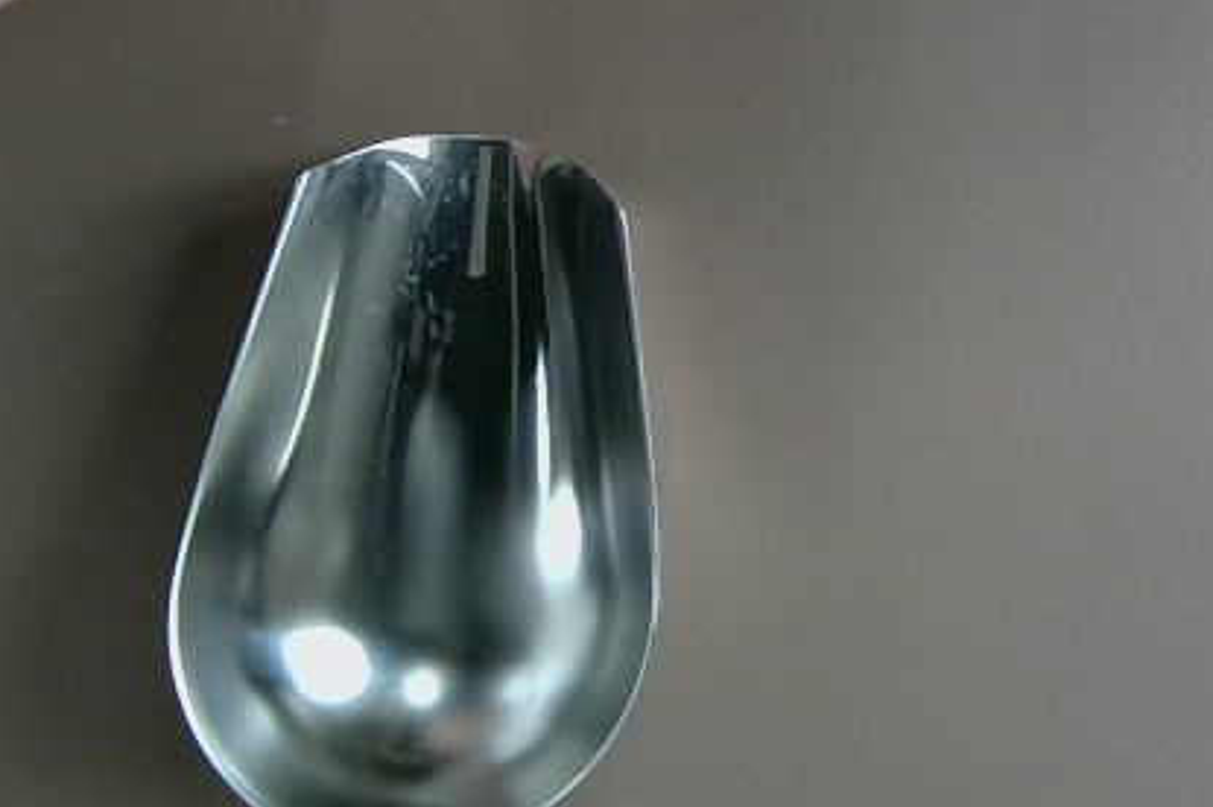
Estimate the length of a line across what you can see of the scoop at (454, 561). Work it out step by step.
Physical span ≈ 9.9 cm
Edge pixels: (196, 489), (652, 617)
Apparent span = √((652 − 196)² + (617 − 489)²) = 474 px
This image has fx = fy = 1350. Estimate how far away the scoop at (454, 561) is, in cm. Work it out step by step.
Distance = focal length × physical span ÷ apparent span = 1350 × 9.9 ÷ 474 = 28.2 cm
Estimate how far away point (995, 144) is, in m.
0.320
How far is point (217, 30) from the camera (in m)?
0.307
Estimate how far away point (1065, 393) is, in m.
0.326
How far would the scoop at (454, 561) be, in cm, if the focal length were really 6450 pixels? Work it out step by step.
Distance = focal length × physical span ÷ apparent span = 6450 × 9.9 ÷ 474 = 134.7 cm
